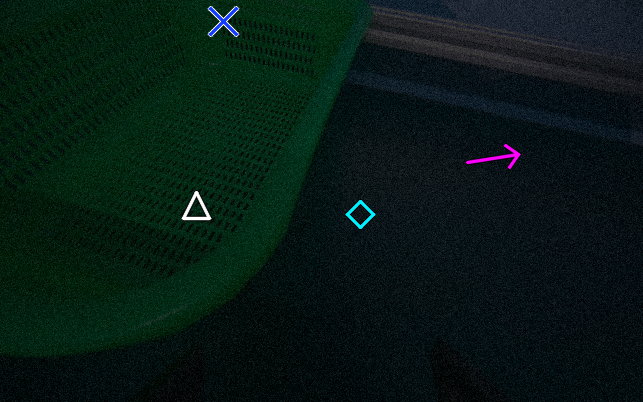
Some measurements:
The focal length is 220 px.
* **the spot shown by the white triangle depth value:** 20.1 cm
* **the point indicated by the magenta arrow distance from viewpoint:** 27.4 cm
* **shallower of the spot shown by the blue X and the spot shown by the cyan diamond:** the spot shown by the cyan diamond
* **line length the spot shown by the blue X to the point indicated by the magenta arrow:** 40.8 cm
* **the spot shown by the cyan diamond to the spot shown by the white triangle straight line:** 14.8 cm
